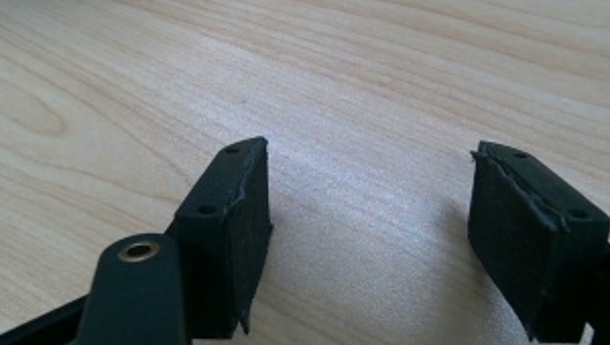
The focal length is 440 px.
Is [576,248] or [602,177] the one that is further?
[602,177]

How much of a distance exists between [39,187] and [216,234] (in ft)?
0.245

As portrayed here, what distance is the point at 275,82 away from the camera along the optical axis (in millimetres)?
131

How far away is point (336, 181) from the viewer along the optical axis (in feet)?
0.374

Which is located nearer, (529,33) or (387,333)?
(387,333)

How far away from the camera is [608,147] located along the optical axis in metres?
0.115

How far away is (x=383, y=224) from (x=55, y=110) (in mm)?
97

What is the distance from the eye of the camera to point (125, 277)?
6.2 cm

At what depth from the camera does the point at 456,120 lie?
121 millimetres

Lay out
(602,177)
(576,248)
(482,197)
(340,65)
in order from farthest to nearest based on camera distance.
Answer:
(340,65) → (602,177) → (482,197) → (576,248)

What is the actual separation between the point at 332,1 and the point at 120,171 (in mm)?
85

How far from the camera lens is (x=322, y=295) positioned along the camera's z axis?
0.101 m

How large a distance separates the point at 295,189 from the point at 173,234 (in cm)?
4.8

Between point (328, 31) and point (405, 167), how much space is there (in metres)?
0.054

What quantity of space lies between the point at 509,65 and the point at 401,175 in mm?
52

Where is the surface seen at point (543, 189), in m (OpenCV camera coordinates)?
(0.040, 0.003, 0.071)

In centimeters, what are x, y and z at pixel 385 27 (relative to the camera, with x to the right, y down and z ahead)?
(2.6, -4.7, 13.9)

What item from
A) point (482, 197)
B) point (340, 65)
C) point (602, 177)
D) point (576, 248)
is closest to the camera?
point (576, 248)

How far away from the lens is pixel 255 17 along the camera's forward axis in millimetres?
144

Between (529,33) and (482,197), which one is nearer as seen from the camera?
(482,197)

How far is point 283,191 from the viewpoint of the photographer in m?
0.114

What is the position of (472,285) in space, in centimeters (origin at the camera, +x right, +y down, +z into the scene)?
(3.9, 2.6, 10.0)

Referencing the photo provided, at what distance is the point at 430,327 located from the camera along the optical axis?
96 millimetres
